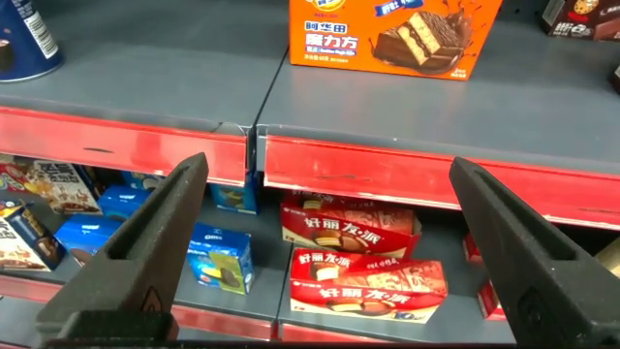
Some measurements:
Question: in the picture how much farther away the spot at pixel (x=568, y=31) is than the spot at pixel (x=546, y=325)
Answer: Around 26.2 centimetres.

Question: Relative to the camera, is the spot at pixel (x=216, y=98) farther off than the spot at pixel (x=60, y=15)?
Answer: Nope.

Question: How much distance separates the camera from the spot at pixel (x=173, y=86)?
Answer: Around 25.2 centimetres.

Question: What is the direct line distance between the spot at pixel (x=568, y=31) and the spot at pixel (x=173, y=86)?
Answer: Around 40.4 centimetres.

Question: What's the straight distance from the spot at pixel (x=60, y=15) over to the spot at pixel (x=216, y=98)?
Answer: Around 27.1 centimetres.

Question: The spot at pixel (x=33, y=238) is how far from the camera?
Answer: Around 48.5 centimetres.

